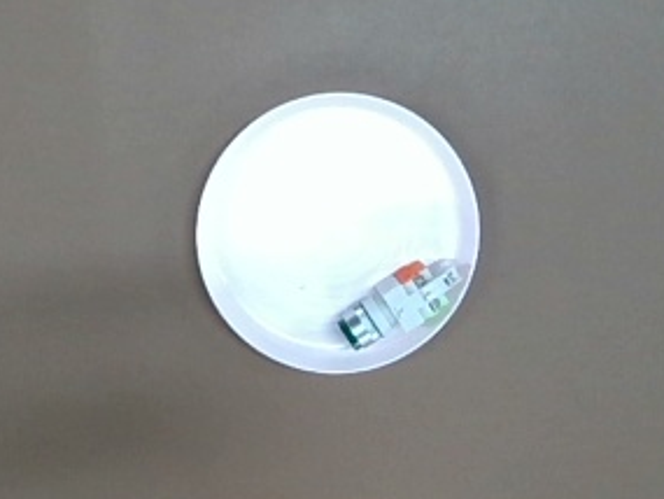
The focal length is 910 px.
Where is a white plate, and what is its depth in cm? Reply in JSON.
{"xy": [336, 190], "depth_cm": 59.8}
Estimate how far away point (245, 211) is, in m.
0.602
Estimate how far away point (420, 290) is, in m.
0.579
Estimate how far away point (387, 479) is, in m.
0.634
